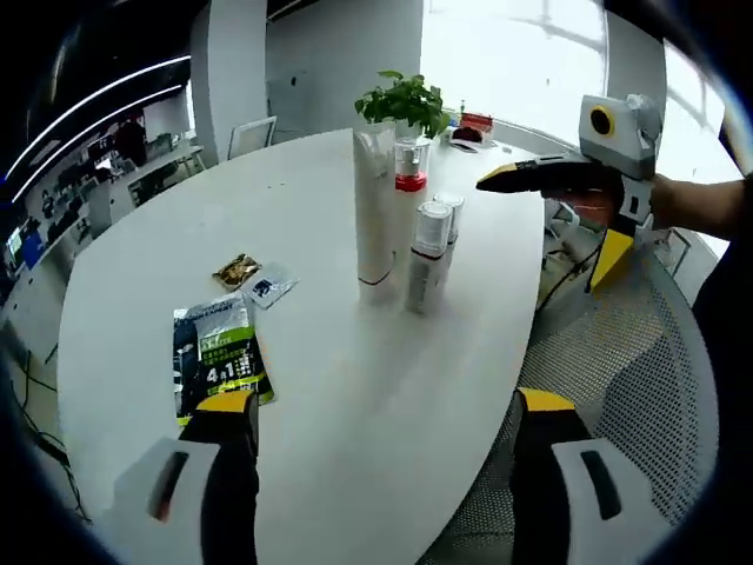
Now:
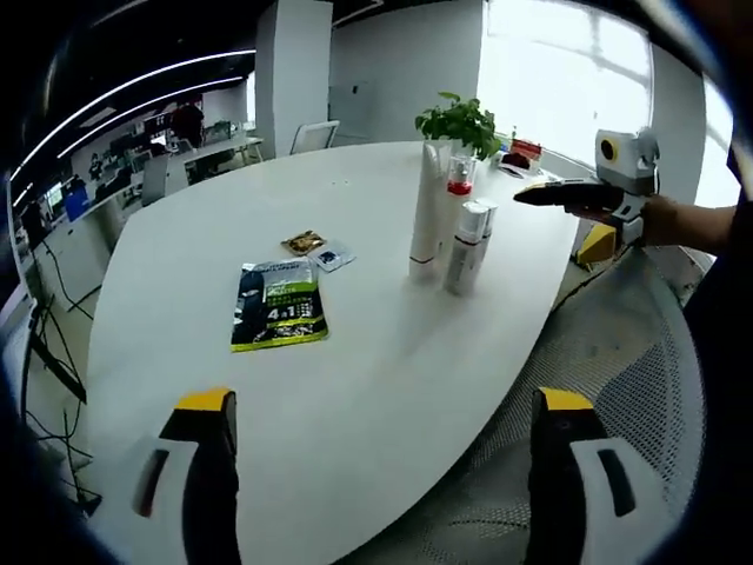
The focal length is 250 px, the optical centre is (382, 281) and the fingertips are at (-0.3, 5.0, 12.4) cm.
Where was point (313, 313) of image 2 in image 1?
[254, 369]
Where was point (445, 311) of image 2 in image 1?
[410, 337]
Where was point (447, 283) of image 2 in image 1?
[409, 303]
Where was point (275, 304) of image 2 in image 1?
[211, 362]
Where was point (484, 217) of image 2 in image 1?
[447, 220]
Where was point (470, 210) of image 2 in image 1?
[428, 214]
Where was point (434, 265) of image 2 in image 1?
[390, 281]
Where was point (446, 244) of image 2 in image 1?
[401, 253]
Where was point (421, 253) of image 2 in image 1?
[372, 273]
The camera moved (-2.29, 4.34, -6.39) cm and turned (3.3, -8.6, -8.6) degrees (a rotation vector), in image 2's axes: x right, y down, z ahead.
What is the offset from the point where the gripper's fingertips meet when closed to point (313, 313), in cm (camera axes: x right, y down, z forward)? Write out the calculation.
In image 1: (254, 369)
Lens distortion: too large to triangulate
Estimated depth ≈ 28.8 cm
Right of the camera ≈ -8.2 cm
Down from the camera ≈ 3.8 cm
From the fingertips = (right, down, depth) - fingertips = (-8.2, 3.8, 28.8) - (-0.3, 5.0, 12.4) = (-7.9, -1.2, 16.4) cm
Would the fingertips close on that exact spot? no
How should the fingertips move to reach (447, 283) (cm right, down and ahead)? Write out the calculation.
In image 1: (409, 303)
Lens distortion: small
With the camera's turn undone = (409, 303) rotated by (-3.3, 8.6, 8.6) degrees = (443, 325)
Parallax in y = 325 - 283 = 42 px
Pixels from centre = 325 - 281 = 44 px
Depth = (focal length · move down - pixels from centre · move ahead) / parallax = (250 · 4.34 - 44 · (-6.39)) / 42 = (1085 - (-281.16)) / 42 = 1366.16 / 42 = 32.5 cm
Right of the camera ≈ 8.7 cm
Down from the camera ≈ 0.2 cm
From the fingertips = (right, down, depth) - fingertips = (8.7, 0.2, 32.5) - (-0.3, 5.0, 12.4) = (9.0, -4.8, 20.1) cm
Would the fingertips close on that exact spot? no
